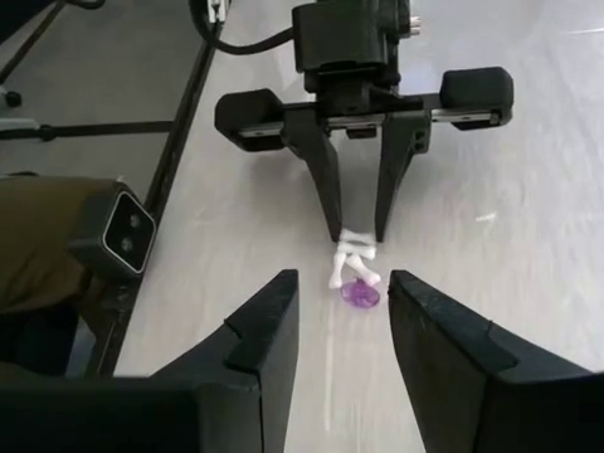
depth to the bone seen at (x=357, y=249) (inches)	10.4
point (x=61, y=57) depth from viewpoint (inches)	83.7
sensor-to-point (x=332, y=220) distance (inches)	10.4
